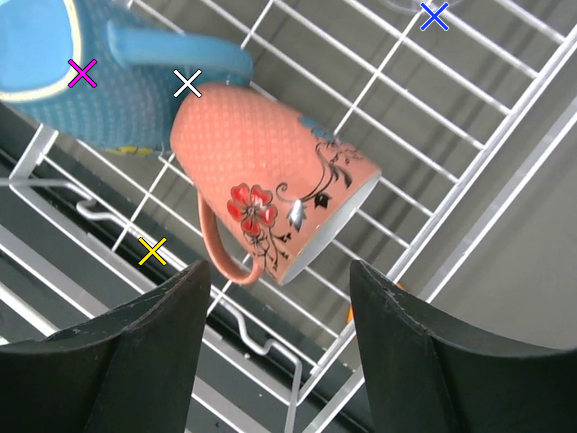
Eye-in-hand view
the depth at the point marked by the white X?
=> 201 mm
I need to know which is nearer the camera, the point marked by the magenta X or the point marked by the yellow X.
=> the point marked by the magenta X
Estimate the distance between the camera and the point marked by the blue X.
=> 255 mm
